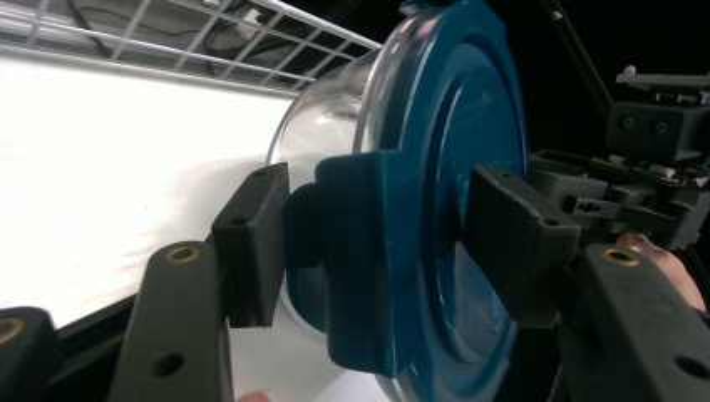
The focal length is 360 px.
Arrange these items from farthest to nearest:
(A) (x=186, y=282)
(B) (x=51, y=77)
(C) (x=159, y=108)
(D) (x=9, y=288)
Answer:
(C) (x=159, y=108), (B) (x=51, y=77), (D) (x=9, y=288), (A) (x=186, y=282)

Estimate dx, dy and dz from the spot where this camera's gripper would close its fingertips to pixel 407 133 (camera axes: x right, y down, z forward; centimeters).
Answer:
(0.8, -1.2, -1.9)

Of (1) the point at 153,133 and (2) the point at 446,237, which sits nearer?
(2) the point at 446,237

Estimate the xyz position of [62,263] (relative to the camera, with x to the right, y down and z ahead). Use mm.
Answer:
(-86, 18, 106)

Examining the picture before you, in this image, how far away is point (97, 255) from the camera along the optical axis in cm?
11.4

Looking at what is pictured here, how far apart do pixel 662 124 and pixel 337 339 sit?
22.5 cm

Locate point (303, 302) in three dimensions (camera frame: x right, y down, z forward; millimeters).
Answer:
(-16, 31, 113)

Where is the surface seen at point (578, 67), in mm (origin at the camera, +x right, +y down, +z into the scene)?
(621, -371, 1003)

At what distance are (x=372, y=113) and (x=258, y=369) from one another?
0.354ft

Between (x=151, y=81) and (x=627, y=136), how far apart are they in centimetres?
26.4

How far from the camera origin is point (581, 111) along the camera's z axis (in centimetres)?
102.5

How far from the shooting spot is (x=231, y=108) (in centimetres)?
18.3

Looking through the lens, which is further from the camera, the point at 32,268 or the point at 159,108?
the point at 159,108

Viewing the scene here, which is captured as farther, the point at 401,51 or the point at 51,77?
the point at 51,77

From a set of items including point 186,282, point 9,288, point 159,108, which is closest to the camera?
point 186,282

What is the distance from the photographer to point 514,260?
8.4 centimetres

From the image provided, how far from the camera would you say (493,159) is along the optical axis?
5.77 inches

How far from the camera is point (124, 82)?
0.144 metres

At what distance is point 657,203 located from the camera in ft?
0.638

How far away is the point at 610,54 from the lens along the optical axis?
964mm

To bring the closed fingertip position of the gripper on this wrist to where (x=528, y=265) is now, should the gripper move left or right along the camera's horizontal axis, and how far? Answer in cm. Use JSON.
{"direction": "right", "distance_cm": 3.3}

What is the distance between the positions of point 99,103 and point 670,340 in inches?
6.73

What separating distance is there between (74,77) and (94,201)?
1.93 inches

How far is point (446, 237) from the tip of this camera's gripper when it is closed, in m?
0.027

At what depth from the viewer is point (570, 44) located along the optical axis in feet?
3.298

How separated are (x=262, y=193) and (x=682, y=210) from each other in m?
0.189

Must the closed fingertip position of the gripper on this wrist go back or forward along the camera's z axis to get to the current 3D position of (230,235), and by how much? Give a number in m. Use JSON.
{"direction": "back", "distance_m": 0.031}
